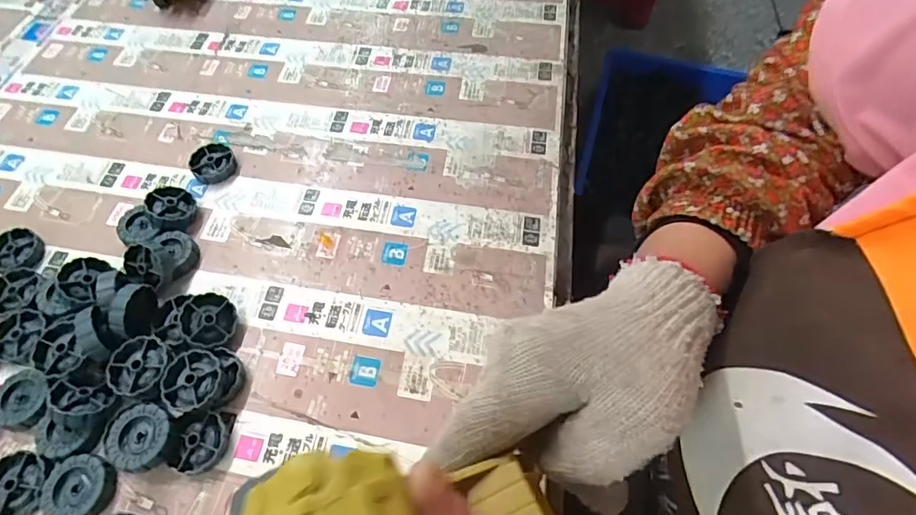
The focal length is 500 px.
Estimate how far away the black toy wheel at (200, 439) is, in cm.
32.7
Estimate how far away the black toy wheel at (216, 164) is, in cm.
45.7
